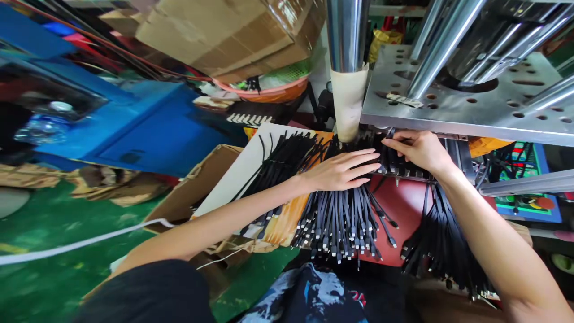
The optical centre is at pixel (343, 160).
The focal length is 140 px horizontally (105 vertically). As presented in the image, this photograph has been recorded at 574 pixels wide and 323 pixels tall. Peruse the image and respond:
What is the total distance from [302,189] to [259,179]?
14.1 cm

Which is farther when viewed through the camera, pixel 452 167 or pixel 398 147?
pixel 398 147

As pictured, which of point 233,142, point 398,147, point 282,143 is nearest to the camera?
point 398,147

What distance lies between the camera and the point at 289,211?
0.328 meters

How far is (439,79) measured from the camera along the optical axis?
0.745 feet

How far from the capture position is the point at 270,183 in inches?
13.08

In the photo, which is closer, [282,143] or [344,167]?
[344,167]

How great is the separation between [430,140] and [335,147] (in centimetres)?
24.7

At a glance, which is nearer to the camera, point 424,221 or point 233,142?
point 424,221

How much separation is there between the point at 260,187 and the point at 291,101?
1.574 feet

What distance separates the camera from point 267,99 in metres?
0.521

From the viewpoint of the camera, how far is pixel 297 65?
1.541 feet

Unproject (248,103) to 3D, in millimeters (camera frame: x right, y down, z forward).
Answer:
(-389, -308, 574)

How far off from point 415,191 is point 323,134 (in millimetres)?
334

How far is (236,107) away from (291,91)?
0.826ft

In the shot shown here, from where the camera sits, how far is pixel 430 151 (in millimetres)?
233

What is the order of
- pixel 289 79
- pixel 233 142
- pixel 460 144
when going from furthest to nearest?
1. pixel 233 142
2. pixel 289 79
3. pixel 460 144

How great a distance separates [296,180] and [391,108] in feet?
0.753

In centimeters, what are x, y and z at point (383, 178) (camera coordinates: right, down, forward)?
(10.4, 6.0, 36.8)

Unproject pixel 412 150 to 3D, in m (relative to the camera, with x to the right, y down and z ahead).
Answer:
(0.121, -0.024, 0.249)

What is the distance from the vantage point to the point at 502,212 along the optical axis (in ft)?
1.192

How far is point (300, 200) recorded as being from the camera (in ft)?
1.113

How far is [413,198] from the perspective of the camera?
35.3 centimetres
